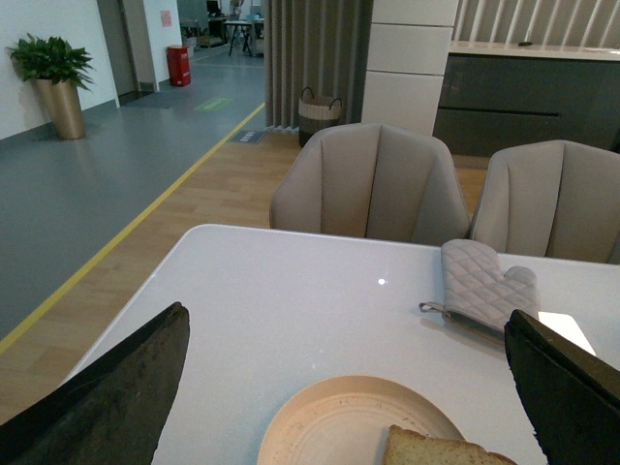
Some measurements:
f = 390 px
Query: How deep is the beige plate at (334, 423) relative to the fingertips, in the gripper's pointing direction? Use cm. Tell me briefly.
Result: The beige plate is 20.3cm ahead.
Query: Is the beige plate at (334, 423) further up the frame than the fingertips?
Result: No.
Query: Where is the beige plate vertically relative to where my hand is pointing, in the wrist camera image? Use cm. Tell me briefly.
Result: Estimate: 34.5cm down.
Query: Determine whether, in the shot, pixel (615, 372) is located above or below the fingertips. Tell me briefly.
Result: In the shot, pixel (615, 372) is below the fingertips.
